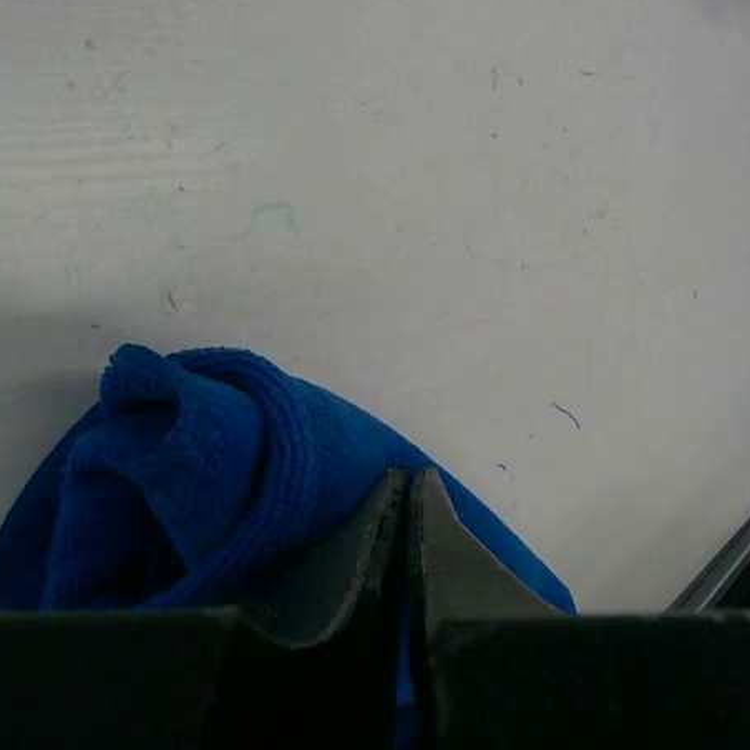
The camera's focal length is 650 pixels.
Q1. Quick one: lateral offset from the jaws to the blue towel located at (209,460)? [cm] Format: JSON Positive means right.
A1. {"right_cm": -3.0}

